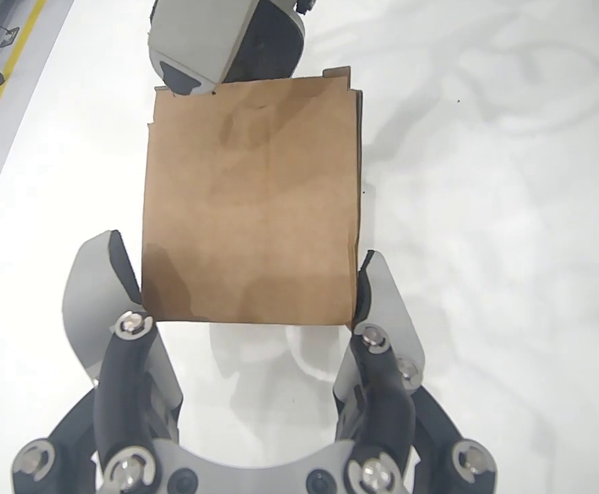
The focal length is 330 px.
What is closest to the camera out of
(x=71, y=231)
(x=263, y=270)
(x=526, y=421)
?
(x=263, y=270)

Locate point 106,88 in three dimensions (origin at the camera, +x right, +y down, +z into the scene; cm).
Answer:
(-17.1, -14.2, 26.9)

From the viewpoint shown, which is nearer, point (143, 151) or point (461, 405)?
point (461, 405)

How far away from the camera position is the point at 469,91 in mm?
205

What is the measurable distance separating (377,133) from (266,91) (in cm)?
10.5

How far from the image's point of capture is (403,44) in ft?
0.735

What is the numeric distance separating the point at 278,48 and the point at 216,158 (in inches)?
1.86

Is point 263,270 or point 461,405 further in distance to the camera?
point 461,405

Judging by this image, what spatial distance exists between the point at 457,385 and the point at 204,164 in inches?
5.94

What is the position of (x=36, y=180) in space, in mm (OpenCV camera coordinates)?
(-230, -60, 254)

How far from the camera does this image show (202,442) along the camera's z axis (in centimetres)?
16.7

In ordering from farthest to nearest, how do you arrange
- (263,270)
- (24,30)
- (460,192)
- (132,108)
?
1. (24,30)
2. (132,108)
3. (460,192)
4. (263,270)

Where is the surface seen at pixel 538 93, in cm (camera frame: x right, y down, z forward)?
(13.6, -8.8, 19.6)

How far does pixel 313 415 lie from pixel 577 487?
11.7 cm

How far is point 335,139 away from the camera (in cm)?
11.7

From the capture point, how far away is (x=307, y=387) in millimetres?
168

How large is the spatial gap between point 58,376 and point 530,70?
354 millimetres

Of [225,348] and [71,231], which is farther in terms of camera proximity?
[71,231]

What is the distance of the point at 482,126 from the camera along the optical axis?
196 millimetres

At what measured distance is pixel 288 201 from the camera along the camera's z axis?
0.113 metres

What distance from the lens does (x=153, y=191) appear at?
4.66 inches

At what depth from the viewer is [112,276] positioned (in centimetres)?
9.3

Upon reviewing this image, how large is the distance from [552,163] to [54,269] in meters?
0.326
